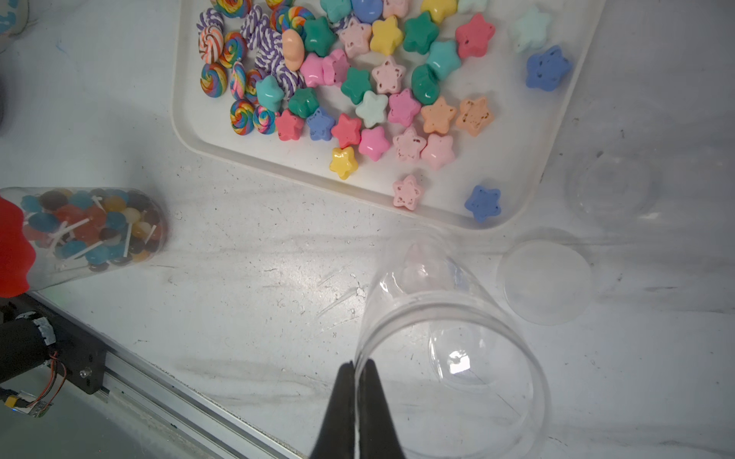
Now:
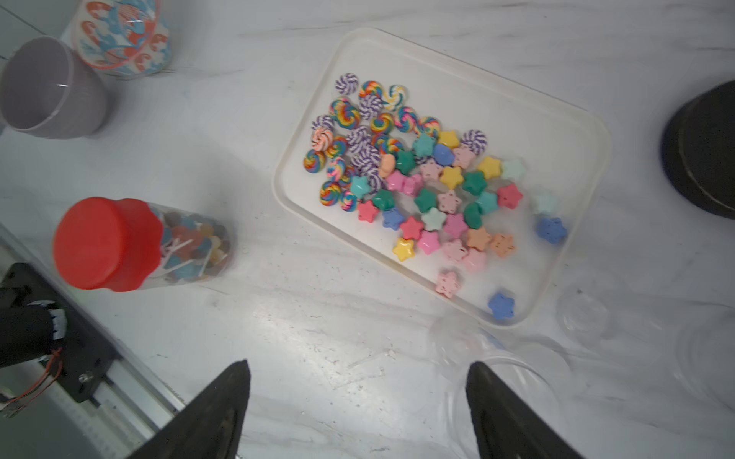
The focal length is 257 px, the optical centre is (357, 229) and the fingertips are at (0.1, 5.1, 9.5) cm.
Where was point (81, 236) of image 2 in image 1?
out of view
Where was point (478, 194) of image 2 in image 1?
[427, 49]
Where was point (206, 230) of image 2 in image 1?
[114, 204]
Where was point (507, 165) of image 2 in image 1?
out of view
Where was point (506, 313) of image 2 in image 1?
[490, 211]
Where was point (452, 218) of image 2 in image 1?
[396, 99]
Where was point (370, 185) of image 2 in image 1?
[283, 88]
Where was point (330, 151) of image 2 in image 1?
[226, 58]
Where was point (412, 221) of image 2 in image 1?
[344, 121]
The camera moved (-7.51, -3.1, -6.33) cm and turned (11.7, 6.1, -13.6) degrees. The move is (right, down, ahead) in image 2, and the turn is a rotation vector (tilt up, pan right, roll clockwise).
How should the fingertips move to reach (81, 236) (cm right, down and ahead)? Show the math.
In image 1: out of view, so can't triangulate
Depth by eye: about 19.1 cm
Right of the camera = (x - centre x) * depth / focal length = (81 - 357) * 19.1 / 257 = -20.5 cm
Down from the camera = (y - centre y) * depth / focal length = (236 - 229) * 19.1 / 257 = 0.5 cm
Offset = (right, down, depth) - fingertips = (-20.5, 0.5, 19.1) - (0.1, 5.1, 9.5) = (-20.6, -4.6, 9.6) cm
Is that point where the fingertips would close? no
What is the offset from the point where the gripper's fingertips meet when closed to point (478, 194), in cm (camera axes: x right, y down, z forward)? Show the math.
In image 1: (427, 49)
Lens distortion: small, but non-square pixels can throw off triangulation
Depth by eye: about 26.5 cm
Right of the camera: about 12.5 cm
Down from the camera: about -3.4 cm
Offset = (right, down, depth) - fingertips = (12.5, -3.4, 26.5) - (0.1, 5.1, 9.5) = (12.4, -8.5, 17.0) cm
Is that point where the fingertips would close? no
